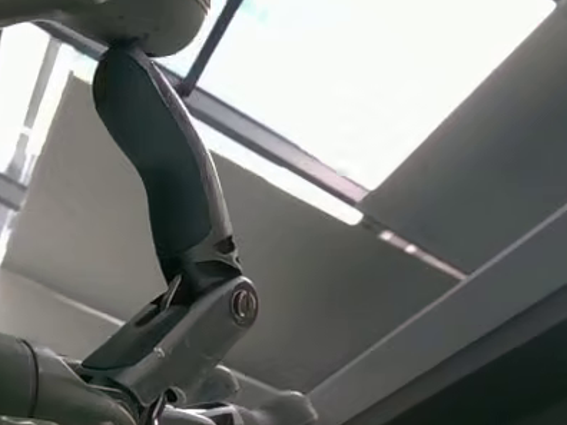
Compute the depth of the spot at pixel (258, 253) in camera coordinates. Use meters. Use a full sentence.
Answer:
The range from the camera to the spot at pixel (258, 253) is 3.669 meters.
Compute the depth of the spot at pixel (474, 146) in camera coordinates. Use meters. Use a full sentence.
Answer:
The range from the camera to the spot at pixel (474, 146) is 3.194 meters.
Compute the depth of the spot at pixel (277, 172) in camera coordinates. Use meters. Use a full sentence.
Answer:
The range from the camera to the spot at pixel (277, 172) is 3.407 meters.
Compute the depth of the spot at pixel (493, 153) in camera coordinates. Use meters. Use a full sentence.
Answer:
The range from the camera to the spot at pixel (493, 153) is 3.201 meters.
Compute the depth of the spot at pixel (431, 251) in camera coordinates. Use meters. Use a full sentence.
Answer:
The range from the camera to the spot at pixel (431, 251) is 3.639 meters.
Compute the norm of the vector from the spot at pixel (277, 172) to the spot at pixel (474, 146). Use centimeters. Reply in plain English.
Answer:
Straight-line distance, the spot at pixel (277, 172) to the spot at pixel (474, 146): 100.0 centimeters.
